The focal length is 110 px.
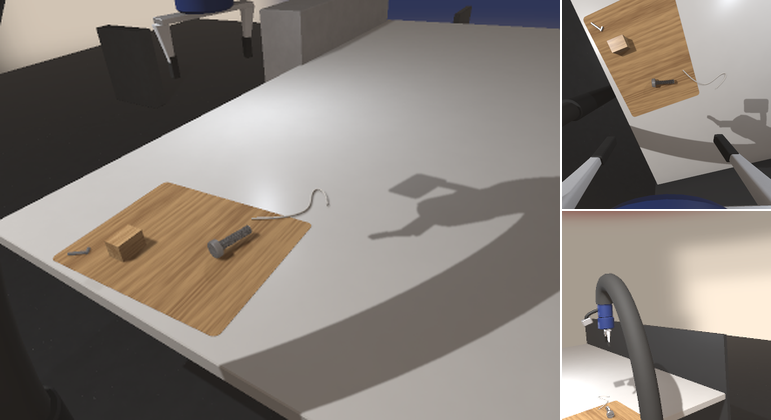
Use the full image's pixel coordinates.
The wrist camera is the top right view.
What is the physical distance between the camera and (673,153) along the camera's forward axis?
19.51 inches

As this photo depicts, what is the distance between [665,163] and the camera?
0.514 metres

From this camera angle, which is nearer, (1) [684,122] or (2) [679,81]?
(2) [679,81]

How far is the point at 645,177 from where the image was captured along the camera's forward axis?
147.2 centimetres

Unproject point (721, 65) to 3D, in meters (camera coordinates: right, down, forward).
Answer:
(0.194, -0.135, 0.375)

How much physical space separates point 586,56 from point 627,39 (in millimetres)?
896

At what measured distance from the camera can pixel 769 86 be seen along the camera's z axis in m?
0.404

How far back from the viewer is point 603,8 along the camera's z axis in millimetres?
312

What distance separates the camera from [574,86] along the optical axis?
41.05 inches

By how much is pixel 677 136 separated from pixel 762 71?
408mm

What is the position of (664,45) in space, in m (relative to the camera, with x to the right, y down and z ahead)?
(-0.008, -0.192, 0.349)

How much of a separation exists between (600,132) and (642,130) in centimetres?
103.9

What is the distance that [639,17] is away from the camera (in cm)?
32.2

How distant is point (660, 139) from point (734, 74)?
1.292 feet

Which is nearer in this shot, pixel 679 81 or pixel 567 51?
pixel 679 81

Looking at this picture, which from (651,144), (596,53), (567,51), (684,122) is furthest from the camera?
(567,51)

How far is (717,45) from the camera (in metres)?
0.353
